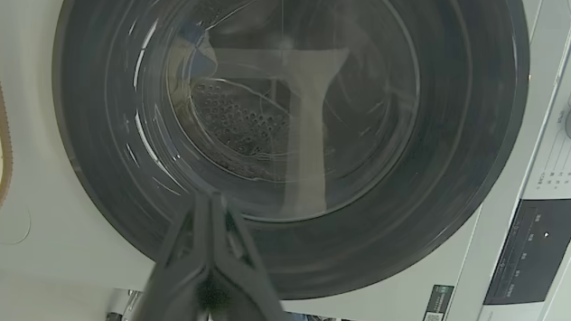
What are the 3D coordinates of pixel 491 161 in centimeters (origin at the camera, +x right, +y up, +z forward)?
(19.4, 0.0, 46.4)

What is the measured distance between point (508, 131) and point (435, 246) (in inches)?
5.59

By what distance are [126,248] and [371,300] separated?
31.1 centimetres

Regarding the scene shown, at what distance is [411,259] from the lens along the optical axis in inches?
20.50

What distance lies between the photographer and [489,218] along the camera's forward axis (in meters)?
0.51

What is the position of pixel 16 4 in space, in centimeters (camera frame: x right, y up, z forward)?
(-28.8, 16.9, 42.6)

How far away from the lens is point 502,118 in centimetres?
45.0

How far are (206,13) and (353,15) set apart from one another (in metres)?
0.15

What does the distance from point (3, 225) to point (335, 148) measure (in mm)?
442

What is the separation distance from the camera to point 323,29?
471mm

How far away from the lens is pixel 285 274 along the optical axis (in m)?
0.54

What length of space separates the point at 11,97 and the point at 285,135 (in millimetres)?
326

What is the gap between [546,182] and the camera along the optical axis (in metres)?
0.49

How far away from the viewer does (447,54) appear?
1.475 ft

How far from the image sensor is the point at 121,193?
48.4 cm

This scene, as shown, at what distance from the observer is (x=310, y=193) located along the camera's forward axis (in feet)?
1.79

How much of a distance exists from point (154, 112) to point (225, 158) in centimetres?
10.3

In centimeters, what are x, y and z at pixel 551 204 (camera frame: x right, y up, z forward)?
(26.7, -4.4, 50.1)
